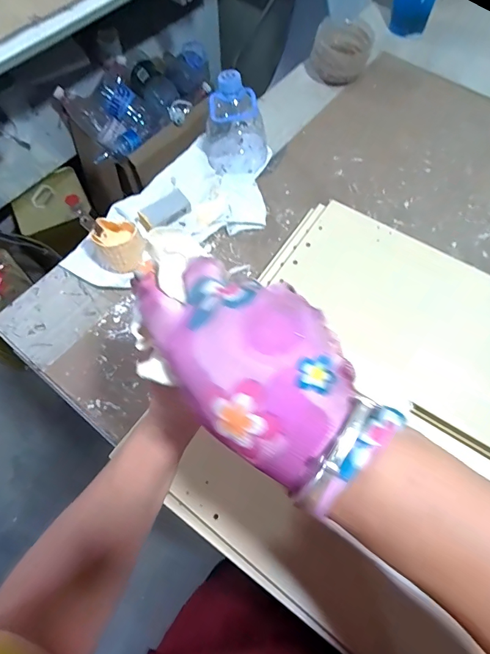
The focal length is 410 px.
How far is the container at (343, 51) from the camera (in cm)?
72.8
